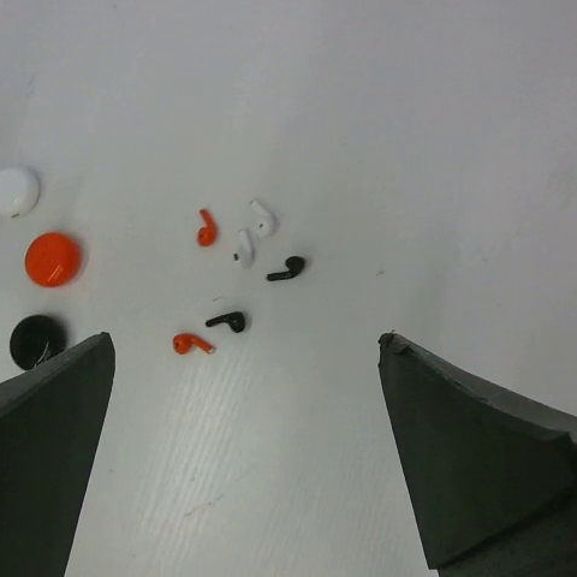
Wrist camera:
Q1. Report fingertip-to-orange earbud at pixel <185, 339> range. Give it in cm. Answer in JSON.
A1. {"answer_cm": 21.9}

